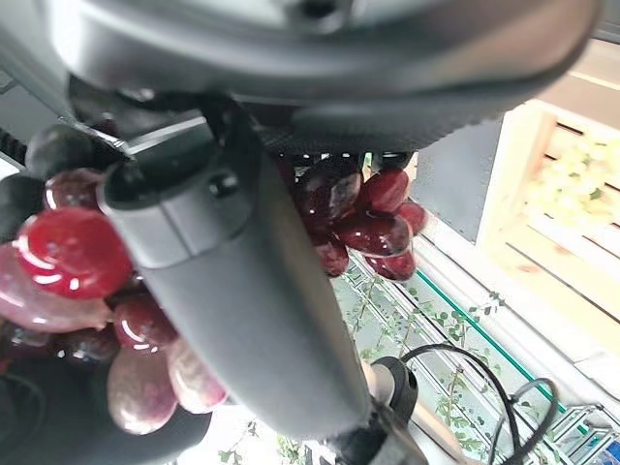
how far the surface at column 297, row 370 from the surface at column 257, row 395 0.5 inches
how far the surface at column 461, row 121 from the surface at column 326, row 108 1.2 inches
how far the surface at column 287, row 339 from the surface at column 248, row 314 0.5 inches
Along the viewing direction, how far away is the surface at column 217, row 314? 2.5 inches
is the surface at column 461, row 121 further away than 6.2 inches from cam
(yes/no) no
